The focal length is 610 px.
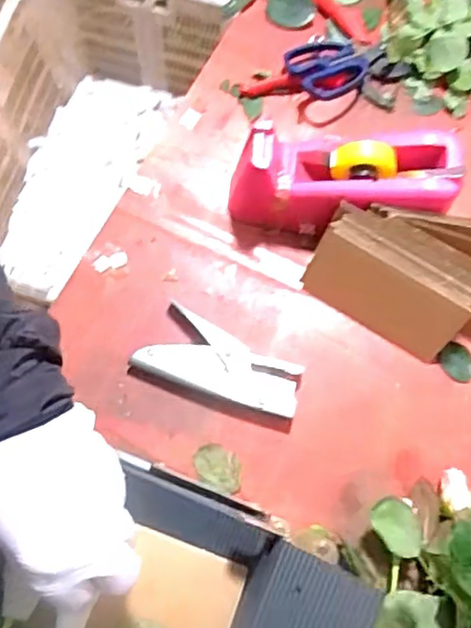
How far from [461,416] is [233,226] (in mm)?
280

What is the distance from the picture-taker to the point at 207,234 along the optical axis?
611 millimetres

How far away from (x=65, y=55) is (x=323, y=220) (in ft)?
3.363

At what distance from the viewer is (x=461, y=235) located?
530 mm

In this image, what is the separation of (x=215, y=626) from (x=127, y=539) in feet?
0.343

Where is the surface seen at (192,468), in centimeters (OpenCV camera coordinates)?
(-3.7, 13.6, 55.0)

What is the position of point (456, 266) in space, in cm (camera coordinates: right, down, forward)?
(19.0, -4.1, 52.3)

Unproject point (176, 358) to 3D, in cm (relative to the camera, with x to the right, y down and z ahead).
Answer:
(-5.3, 3.9, 55.5)

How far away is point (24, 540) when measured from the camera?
1.051 ft

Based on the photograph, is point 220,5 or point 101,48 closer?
point 220,5

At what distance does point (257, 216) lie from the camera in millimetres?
595

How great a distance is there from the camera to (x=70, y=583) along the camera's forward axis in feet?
1.077

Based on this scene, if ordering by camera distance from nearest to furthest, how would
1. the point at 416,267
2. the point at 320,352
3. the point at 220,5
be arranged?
the point at 416,267
the point at 320,352
the point at 220,5

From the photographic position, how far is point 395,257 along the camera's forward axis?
20.79 inches

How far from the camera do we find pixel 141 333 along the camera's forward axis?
0.580 metres

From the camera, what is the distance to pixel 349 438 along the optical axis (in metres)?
0.558

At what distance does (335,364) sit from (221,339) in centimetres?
11.1

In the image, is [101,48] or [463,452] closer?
[463,452]

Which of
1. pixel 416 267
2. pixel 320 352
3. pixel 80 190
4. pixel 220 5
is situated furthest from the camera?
pixel 80 190

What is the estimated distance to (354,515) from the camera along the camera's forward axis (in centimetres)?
53.8

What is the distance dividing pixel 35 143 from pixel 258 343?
3.299 ft

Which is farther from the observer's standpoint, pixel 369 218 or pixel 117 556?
pixel 369 218

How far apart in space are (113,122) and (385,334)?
1092 mm
